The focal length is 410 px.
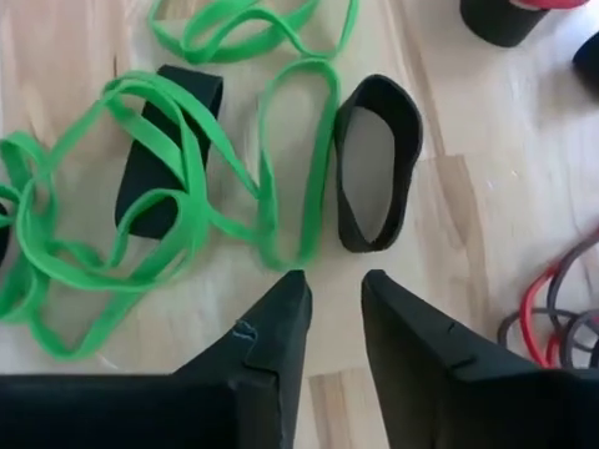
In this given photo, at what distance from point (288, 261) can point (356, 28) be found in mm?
88

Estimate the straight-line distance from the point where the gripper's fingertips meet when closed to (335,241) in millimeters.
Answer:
27

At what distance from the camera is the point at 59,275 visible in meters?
0.117

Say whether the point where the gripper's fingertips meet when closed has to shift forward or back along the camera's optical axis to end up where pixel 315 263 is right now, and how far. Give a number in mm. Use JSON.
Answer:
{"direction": "forward", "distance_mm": 23}

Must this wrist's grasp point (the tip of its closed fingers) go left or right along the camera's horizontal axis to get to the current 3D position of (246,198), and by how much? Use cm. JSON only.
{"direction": "left", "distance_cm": 2.9}

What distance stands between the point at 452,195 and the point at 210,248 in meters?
0.083

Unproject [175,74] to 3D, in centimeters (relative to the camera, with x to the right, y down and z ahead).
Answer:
(-3.9, -4.7, 12.7)

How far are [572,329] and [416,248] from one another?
0.183 ft

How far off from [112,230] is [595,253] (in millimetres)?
162

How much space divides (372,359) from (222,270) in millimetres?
57

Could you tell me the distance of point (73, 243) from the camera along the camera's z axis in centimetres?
12.5

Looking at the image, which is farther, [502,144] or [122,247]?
[502,144]

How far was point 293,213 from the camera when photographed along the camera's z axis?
0.441 ft

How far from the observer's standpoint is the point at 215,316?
0.128 meters

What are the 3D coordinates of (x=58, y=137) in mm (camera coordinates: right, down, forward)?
(-80, -29, 134)

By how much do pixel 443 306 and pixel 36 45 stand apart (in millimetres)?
164

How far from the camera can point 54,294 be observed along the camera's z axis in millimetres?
126

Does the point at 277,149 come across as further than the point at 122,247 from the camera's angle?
Yes

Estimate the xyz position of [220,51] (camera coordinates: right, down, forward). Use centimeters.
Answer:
(-2.7, -5.9, 13.8)

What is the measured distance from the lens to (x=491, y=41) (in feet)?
0.482

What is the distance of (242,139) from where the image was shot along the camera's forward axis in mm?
137

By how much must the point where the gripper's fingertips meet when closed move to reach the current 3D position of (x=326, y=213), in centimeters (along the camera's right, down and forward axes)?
(-0.2, -2.1, 2.6)

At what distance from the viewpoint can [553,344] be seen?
0.130 meters

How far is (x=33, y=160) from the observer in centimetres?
12.6
